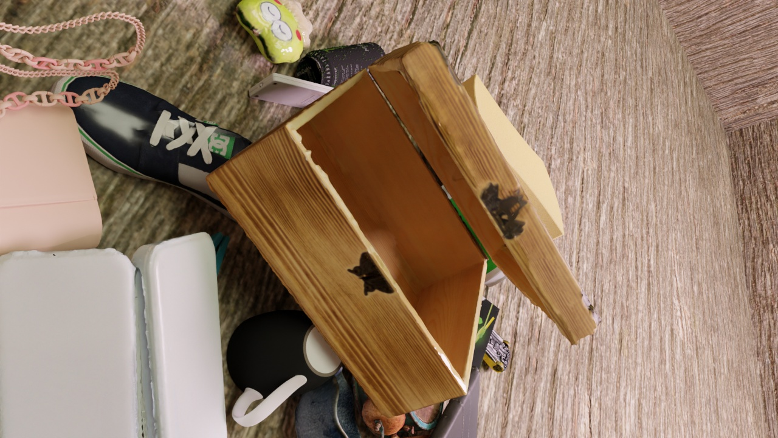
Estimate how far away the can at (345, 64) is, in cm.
72.8
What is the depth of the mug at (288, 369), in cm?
52.8
